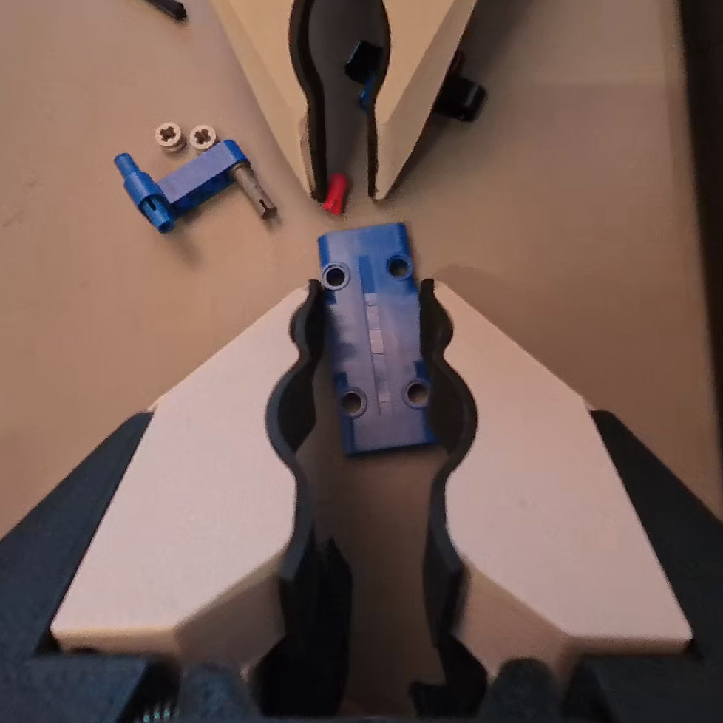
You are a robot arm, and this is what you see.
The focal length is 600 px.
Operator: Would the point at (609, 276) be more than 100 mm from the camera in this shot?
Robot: Yes
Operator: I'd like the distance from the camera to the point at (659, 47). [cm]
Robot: ~16.2 cm
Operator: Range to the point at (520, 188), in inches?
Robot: ~6.2 in
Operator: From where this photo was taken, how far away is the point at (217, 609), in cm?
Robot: ~6.6 cm
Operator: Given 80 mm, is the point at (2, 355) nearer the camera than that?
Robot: No
